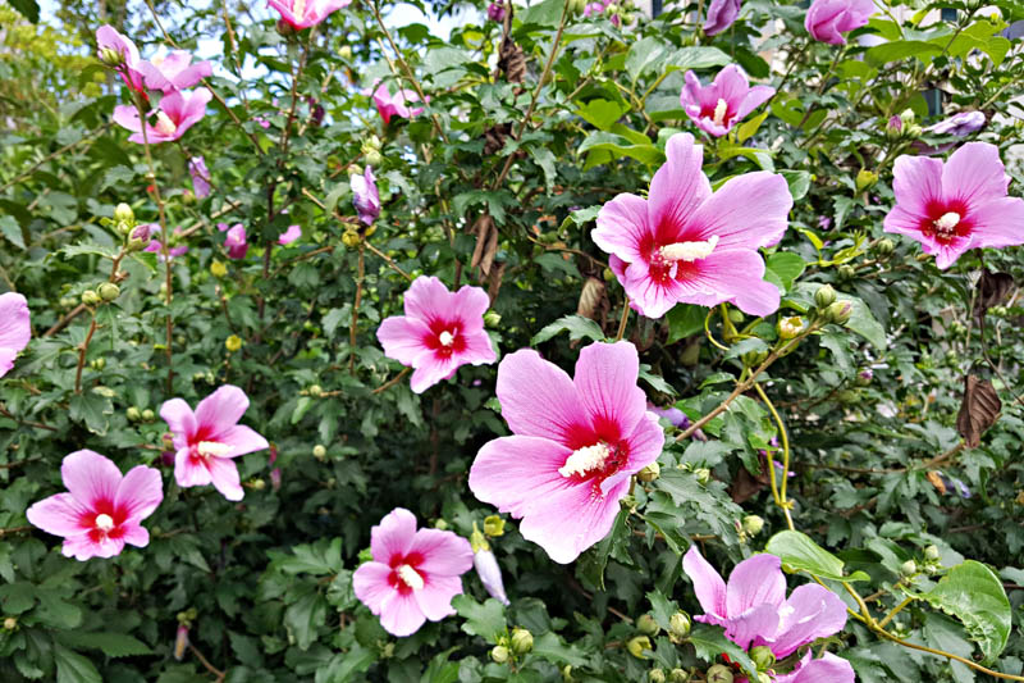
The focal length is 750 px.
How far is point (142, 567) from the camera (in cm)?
61.8
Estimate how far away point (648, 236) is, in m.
0.359
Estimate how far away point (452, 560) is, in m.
0.505
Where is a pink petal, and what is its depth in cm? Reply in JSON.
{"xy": [745, 212], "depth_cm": 34.8}
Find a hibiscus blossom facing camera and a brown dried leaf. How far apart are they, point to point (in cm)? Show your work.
Hibiscus blossom facing camera: at (567, 445), depth: about 34.1 cm
Brown dried leaf: at (977, 410), depth: about 46.6 cm
Gap in the image plane: about 26.5 cm
Depth gap = 46.6 - 34.1 = 12.5 cm
Straight-line distance = sqrt(gap in the image plane^2 + depth gap^2) = sqrt(26.5^2 + 12.5^2) = 29.3 cm
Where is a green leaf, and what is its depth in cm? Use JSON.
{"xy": [808, 556], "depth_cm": 35.5}
